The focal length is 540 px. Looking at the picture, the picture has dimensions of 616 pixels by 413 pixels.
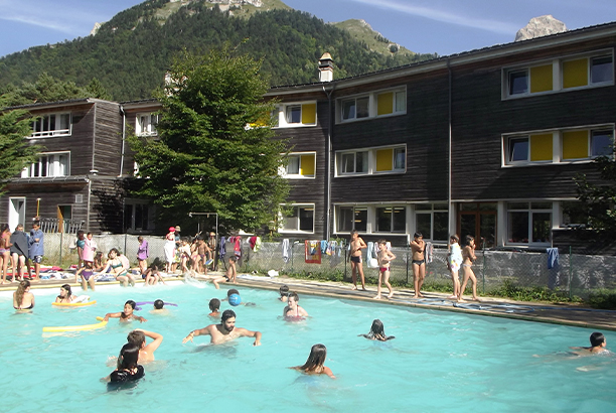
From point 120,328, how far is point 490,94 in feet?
63.6

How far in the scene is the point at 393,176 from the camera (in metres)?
28.4

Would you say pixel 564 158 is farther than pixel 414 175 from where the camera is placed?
No

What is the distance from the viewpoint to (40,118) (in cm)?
3800

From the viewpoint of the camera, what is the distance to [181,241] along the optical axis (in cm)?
2417

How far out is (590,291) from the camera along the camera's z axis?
50.5ft

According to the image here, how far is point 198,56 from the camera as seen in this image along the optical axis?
27172 mm

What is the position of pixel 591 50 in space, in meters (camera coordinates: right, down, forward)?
(11.72, -6.43, 22.25)

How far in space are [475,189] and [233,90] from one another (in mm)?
12516

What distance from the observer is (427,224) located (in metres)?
27.4

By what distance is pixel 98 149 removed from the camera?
1431 inches

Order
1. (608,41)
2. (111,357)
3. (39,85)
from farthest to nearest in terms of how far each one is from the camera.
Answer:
1. (39,85)
2. (608,41)
3. (111,357)

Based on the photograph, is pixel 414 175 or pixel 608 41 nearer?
pixel 608 41

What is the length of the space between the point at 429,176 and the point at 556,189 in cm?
606

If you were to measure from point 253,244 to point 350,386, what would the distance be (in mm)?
14041

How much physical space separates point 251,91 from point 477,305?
53.1ft

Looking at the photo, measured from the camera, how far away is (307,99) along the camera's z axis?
3153 cm

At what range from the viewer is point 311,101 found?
3150cm

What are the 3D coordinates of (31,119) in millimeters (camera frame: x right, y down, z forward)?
(-16764, -5283, 32625)

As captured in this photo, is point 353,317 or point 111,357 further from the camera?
point 353,317

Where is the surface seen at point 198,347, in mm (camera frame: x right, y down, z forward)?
(-2428, 3121, 11953)

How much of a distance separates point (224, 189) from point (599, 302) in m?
15.9

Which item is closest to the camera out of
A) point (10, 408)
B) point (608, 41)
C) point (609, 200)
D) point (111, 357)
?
point (10, 408)
